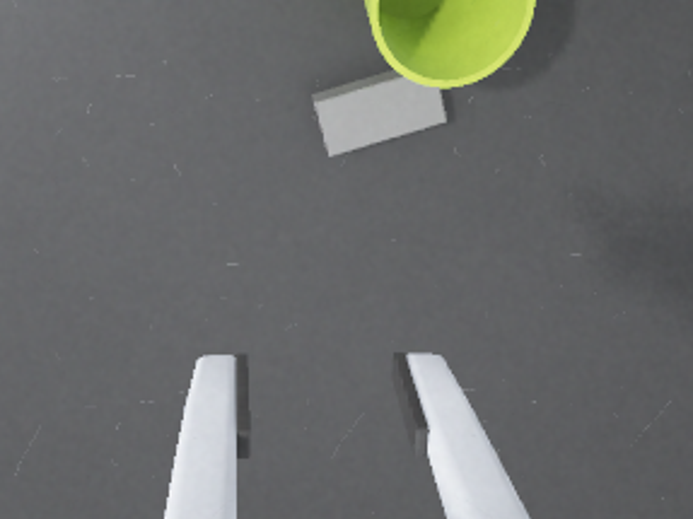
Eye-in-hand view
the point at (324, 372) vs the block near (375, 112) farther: point at (324, 372)
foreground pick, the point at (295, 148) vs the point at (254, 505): point at (295, 148)
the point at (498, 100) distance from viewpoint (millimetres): 468
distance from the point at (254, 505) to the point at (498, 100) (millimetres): 284
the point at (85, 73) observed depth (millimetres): 428
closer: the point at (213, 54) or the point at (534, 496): point at (213, 54)
